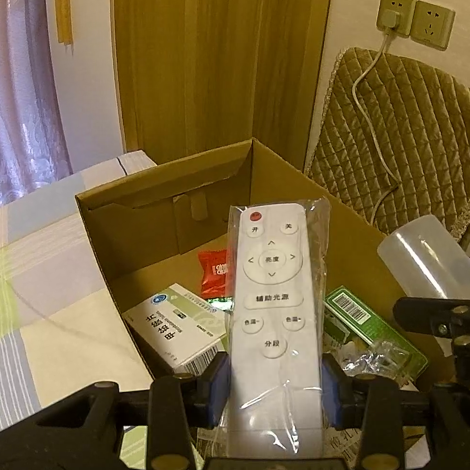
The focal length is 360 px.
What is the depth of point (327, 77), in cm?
78.3
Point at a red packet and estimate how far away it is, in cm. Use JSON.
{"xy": [214, 260], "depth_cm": 41.2}
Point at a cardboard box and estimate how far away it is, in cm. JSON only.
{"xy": [150, 221], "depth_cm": 37.5}
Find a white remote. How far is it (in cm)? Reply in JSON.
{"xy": [273, 419], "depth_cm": 13.6}
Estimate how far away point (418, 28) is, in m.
0.549
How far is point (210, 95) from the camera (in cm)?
64.3
